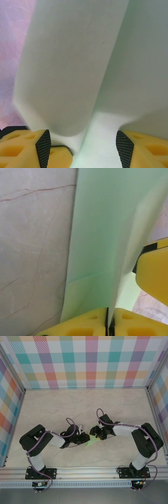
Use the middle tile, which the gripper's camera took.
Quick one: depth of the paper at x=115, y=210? 9.8 cm
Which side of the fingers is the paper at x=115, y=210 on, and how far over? right 0.4 cm
